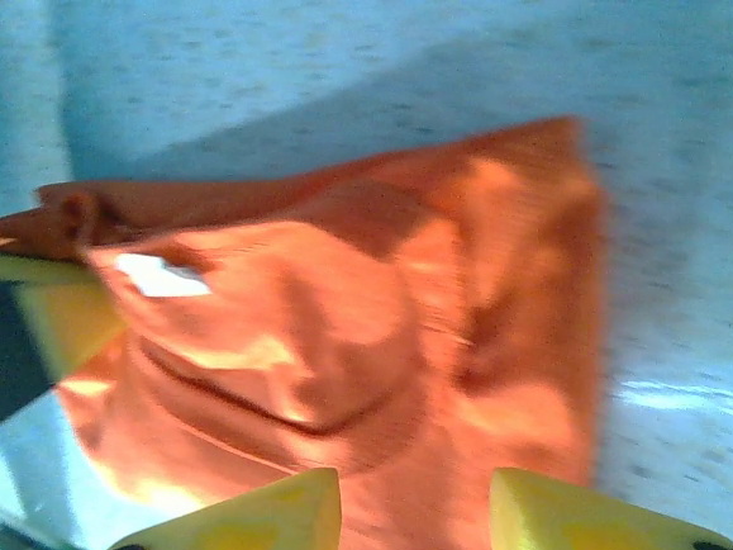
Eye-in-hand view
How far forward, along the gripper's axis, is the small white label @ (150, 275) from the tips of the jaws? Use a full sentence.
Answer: Along the tool axis, the small white label @ (150, 275) sits beyond the tool tip by 2.6 in.
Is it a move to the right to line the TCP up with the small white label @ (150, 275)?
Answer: No
